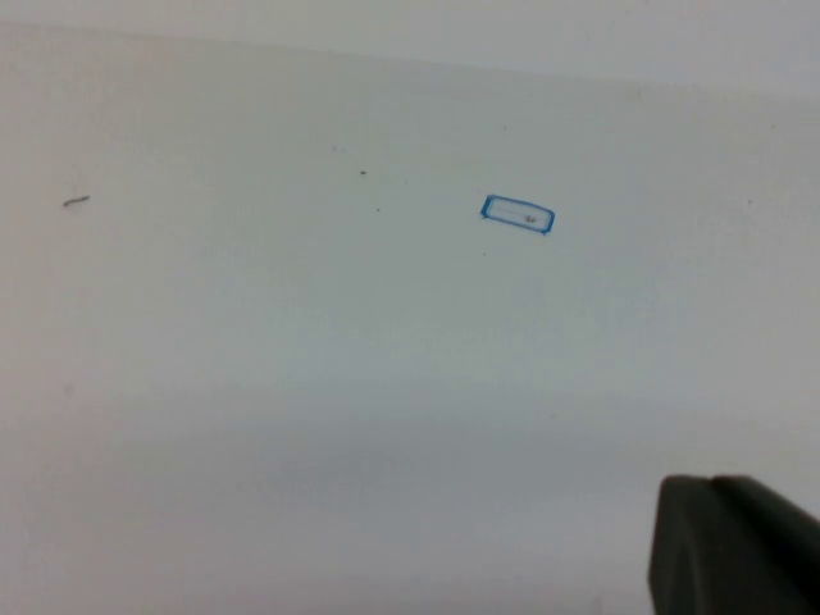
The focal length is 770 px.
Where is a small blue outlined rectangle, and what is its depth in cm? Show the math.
Pixel: (531, 217)
Endpoints: (484, 204), (552, 223)
Span in pixels = √((552 - 484)² + (223 - 204)²) = 71 px
Real span ≈ 3.7 cm
Distance = focal length × real span / span in pixels = 770 × 3.7 / 71 = 40.1 cm
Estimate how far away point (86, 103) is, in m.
0.441
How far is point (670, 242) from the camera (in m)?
0.413
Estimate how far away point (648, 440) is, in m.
0.312
